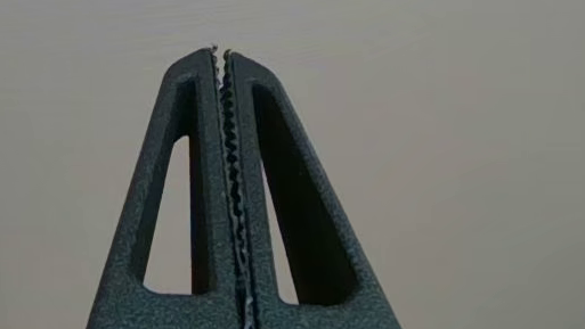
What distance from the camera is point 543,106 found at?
25.14 inches

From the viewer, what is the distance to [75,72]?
54.5cm

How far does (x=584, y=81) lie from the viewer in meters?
0.64

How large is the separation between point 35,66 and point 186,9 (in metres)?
0.12

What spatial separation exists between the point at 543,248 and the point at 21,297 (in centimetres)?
46.9

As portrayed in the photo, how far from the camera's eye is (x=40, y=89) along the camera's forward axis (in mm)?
545

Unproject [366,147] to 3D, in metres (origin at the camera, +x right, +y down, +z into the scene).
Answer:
(0.057, -0.015, 0.627)

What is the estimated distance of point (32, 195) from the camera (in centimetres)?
58.8

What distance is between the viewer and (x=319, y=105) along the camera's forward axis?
23.58 inches

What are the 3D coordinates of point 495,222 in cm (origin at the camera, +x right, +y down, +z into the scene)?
(17.1, 4.9, 68.9)

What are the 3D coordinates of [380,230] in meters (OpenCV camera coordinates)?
(0.072, 0.056, 0.669)

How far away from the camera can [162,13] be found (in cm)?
53.6

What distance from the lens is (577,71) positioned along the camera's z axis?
24.75 inches

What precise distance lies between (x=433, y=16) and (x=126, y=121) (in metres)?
0.25

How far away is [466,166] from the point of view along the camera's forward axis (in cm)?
65.4
